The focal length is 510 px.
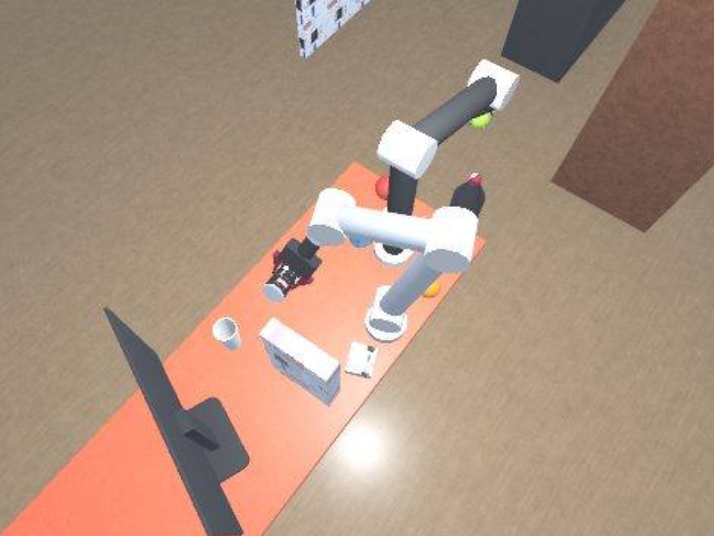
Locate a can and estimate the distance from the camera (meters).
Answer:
[280, 284], 1.347 meters

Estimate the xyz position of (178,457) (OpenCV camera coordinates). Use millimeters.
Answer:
(-338, 359, 916)

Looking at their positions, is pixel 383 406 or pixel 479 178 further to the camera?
pixel 383 406

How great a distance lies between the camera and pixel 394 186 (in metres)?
1.259

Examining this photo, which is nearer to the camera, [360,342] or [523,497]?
[360,342]

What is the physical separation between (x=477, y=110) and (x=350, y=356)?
2.369 ft

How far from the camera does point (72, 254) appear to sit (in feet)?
8.183

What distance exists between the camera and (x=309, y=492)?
6.576ft

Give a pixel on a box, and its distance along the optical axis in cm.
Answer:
(301, 362), 115.4 cm

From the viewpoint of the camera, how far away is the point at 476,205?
1.408 m

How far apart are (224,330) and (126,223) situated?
1488mm

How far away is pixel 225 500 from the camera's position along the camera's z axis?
1.126 meters

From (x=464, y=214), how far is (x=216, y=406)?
84.3 centimetres

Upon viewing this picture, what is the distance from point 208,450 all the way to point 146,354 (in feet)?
1.065

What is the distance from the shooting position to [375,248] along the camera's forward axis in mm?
1575

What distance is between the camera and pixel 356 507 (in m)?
1.984

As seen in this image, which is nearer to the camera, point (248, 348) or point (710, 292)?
point (248, 348)

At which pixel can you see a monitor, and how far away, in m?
(189, 436), 1.093 m

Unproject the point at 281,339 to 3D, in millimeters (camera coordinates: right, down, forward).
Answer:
(-178, 169, 1178)

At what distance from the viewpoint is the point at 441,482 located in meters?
2.043
